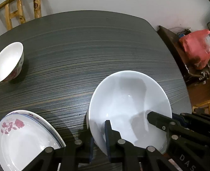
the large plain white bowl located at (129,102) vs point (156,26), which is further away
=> point (156,26)
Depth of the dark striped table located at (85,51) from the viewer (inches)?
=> 8.9 inches
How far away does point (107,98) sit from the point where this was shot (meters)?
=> 0.121 meters
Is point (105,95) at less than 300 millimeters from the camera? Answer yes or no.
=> yes
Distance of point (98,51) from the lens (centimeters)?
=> 23.5 centimeters
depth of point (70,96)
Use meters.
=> 0.179 meters
